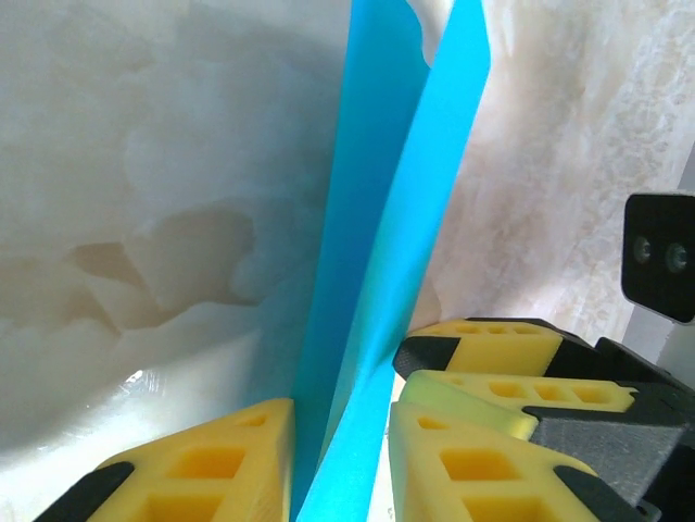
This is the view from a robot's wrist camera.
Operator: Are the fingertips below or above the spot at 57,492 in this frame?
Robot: above
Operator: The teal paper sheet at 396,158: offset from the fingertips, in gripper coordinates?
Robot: 15 mm right, then 45 mm up, then 55 mm forward
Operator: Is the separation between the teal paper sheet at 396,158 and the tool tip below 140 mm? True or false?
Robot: true
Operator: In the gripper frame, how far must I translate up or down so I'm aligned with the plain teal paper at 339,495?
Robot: 73 mm down
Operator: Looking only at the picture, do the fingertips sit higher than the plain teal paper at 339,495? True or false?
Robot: true
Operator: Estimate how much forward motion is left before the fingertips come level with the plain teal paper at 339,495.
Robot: ~34 mm
